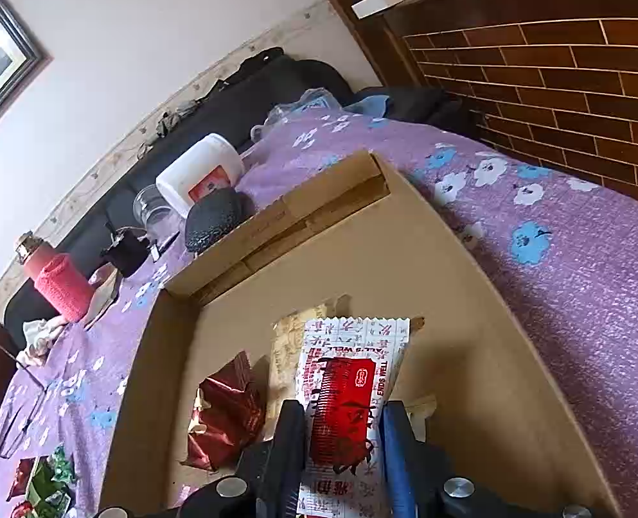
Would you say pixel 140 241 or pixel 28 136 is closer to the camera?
pixel 140 241

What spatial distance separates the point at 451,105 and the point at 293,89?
26.07 inches

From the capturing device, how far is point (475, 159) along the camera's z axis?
23.4cm

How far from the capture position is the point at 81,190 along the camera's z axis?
156.2 cm

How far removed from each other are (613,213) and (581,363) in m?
0.082

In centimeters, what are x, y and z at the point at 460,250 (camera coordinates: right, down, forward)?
(5.7, -0.4, 15.2)

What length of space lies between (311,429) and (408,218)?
169mm

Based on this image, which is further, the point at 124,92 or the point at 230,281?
the point at 124,92

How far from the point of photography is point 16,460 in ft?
1.195

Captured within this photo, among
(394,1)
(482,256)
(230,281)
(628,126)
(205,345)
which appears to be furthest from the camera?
(394,1)

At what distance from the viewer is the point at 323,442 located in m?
0.112

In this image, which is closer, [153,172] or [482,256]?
[482,256]

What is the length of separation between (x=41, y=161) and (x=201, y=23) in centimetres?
93.9

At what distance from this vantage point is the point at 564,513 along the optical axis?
57mm

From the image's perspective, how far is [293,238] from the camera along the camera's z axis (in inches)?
12.08

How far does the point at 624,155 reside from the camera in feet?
2.021

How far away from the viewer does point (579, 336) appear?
0.124m

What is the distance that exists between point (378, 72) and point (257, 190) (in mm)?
1320

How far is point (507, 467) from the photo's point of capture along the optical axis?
10.8 cm

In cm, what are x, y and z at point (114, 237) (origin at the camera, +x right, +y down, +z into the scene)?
(-33.3, -4.3, 58.4)

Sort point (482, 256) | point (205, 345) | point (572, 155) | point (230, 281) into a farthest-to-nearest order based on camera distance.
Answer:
point (572, 155) > point (230, 281) > point (205, 345) > point (482, 256)

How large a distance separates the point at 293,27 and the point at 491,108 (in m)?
1.073

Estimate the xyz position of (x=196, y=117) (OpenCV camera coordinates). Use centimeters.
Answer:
(-49.5, -58.1, 147.8)
